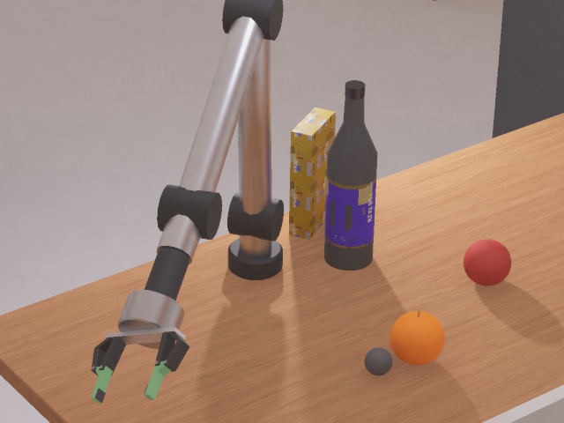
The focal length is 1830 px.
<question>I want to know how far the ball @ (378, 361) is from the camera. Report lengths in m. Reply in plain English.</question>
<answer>I'd estimate 2.57 m.</answer>
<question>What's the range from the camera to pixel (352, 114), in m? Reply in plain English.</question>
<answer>I'd say 2.72 m.</answer>
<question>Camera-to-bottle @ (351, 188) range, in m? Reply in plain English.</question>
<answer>The bottle @ (351, 188) sits about 2.76 m away.</answer>
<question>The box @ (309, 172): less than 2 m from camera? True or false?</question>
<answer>False.</answer>
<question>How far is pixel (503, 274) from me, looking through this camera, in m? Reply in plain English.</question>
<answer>Pixel (503, 274) sits about 2.77 m away.</answer>
